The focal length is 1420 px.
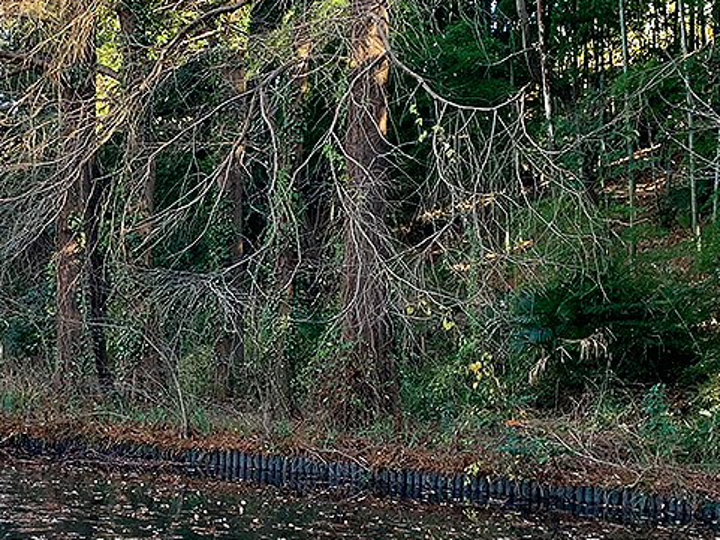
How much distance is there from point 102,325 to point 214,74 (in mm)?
3944

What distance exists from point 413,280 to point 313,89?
331 centimetres

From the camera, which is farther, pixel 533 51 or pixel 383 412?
pixel 533 51

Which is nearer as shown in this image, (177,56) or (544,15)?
(177,56)

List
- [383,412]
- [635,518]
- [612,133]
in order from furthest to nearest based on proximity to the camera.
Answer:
1. [612,133]
2. [383,412]
3. [635,518]

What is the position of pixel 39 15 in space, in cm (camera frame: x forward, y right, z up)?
(1726, -394, 316)

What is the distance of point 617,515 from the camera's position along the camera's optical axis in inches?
553

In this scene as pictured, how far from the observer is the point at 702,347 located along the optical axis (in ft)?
58.4

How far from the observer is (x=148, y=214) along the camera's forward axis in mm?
18531

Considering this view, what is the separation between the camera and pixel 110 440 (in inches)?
677

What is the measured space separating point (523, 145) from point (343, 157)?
235cm

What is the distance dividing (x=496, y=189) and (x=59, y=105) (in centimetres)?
607

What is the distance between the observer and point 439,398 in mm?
16566

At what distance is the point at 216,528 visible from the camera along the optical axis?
1233cm

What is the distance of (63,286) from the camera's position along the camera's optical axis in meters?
19.7

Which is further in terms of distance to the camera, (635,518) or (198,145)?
(198,145)

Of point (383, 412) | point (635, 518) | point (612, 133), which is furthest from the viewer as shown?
point (612, 133)

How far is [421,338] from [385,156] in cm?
231

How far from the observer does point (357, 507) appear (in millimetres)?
13936

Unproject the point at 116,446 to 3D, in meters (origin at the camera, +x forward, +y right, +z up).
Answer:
(17.05, -2.95, -2.15)

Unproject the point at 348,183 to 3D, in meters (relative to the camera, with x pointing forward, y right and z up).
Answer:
(17.12, -0.16, 1.03)

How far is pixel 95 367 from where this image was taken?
19.8 meters

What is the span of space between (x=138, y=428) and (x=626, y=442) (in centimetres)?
582
